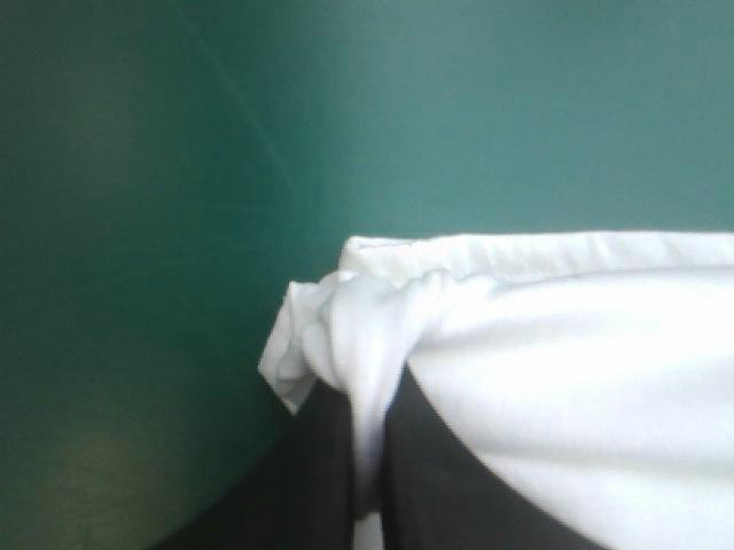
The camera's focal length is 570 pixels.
What's the range from the camera to the point at [498, 142]? Measure in inches. Answer: About 7.1 in.
dist the point at [638, 111] to the point at [403, 163]? Measure in inches. Answer: Looks like 3.1 in.
Depth-wise, which is further back, the point at [403, 163] or the point at [297, 430]? Answer: Probably the point at [403, 163].
Estimate the distance from the camera to the point at [390, 84]. Measure in inches. Answer: I'd estimate 7.3 in.
